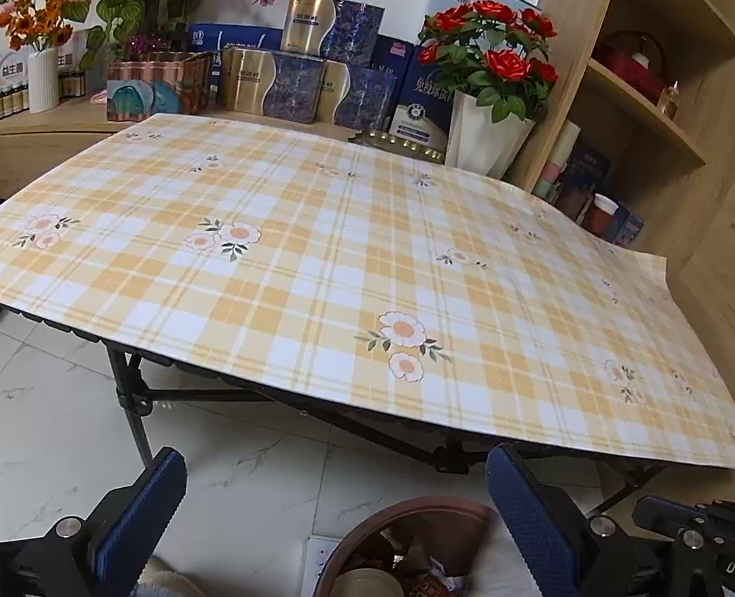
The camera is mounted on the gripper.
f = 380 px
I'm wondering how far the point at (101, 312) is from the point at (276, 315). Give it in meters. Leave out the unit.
0.130
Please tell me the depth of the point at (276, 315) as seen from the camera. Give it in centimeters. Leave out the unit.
26.5
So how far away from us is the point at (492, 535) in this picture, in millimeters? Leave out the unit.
346
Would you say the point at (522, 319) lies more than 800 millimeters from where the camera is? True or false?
False
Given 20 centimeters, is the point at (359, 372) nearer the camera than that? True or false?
False
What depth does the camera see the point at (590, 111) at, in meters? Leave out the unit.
0.861
